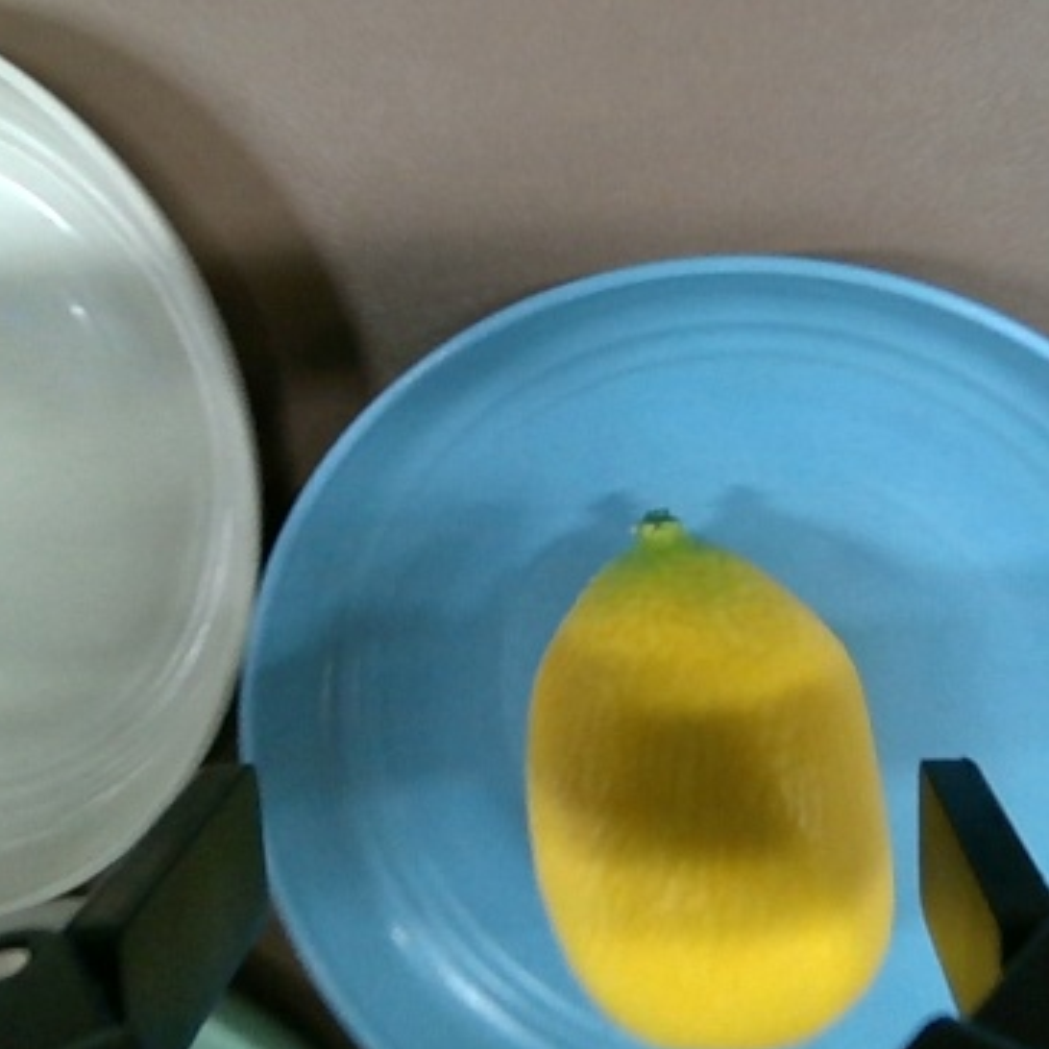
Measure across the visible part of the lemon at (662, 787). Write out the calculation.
Real span: about 5.7 cm
Opposite edges: (528, 801), (878, 767)
Apparent span = sqrt((878 - 528)^2 + (801 - 767)^2) = 352 px
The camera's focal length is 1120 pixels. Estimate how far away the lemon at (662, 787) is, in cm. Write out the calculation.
Depth = focal length * real span / apparent span = 1120 * 5.7 / 352 = 18.1 cm
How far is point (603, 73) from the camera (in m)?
0.214
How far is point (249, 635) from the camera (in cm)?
21.8
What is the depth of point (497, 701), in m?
0.234
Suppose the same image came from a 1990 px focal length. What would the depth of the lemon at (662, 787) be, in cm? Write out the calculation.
Depth = focal length * real span / apparent span = 1990 * 5.7 / 352 = 32.2 cm
